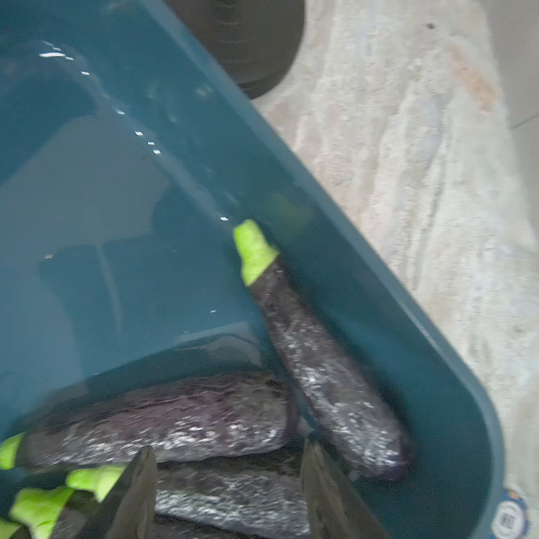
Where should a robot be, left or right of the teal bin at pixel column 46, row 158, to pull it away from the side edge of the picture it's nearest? right
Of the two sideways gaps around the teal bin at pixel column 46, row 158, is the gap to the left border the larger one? no
